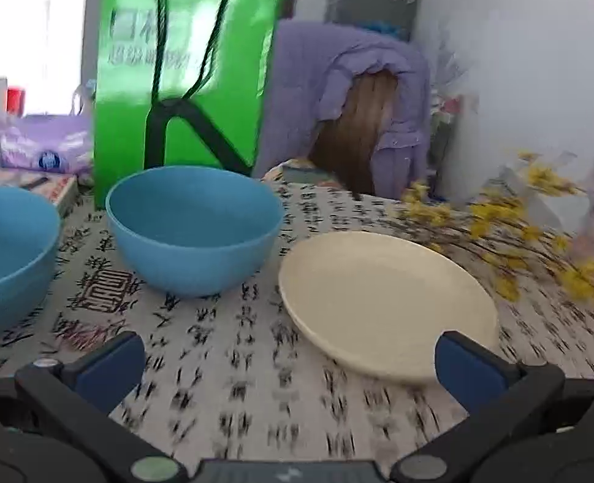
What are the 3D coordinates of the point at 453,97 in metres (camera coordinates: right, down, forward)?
(0.735, -0.667, 1.994)

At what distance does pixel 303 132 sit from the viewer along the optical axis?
3.531ft

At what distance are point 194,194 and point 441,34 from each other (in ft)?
7.321

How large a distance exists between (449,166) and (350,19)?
1342mm

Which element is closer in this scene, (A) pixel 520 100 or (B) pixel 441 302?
(B) pixel 441 302

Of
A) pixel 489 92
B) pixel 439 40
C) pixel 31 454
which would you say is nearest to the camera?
pixel 31 454

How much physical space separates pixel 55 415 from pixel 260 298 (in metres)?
0.325

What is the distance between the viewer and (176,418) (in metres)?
0.272

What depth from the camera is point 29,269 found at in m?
0.259

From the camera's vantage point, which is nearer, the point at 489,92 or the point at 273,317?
the point at 273,317

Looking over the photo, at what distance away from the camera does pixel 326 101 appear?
106.1 cm

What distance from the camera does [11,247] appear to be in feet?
1.096

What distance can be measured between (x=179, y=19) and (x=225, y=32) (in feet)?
0.148

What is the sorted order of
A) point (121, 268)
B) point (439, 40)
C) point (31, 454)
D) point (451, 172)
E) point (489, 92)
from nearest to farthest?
1. point (31, 454)
2. point (121, 268)
3. point (489, 92)
4. point (451, 172)
5. point (439, 40)

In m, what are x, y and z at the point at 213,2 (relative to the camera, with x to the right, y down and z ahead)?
(-0.076, -0.218, 0.375)

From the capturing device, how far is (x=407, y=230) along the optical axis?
21.74 inches

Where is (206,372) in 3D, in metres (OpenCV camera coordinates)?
(-0.063, 0.092, 0.310)

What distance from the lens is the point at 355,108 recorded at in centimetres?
106.3

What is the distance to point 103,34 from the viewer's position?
0.387 metres

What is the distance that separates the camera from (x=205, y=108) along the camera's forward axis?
42.6cm

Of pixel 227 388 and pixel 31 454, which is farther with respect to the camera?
pixel 227 388

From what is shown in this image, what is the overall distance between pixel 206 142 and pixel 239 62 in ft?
0.285

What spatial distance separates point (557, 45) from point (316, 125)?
0.847 m
